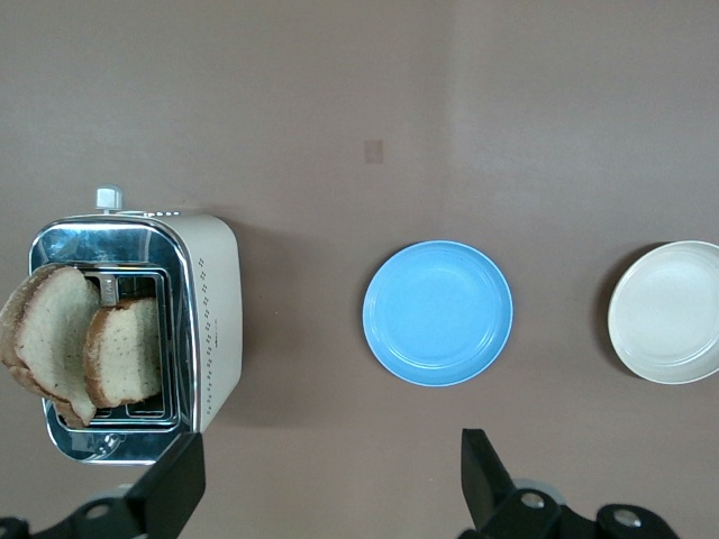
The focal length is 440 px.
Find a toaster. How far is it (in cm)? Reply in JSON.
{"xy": [171, 257], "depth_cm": 40.0}
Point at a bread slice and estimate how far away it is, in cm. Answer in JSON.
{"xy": [46, 317], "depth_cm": 36.0}
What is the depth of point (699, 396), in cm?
61.9
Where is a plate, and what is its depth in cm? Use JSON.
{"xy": [438, 300], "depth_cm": 58.7}
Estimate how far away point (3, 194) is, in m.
0.561
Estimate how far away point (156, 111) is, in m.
0.548
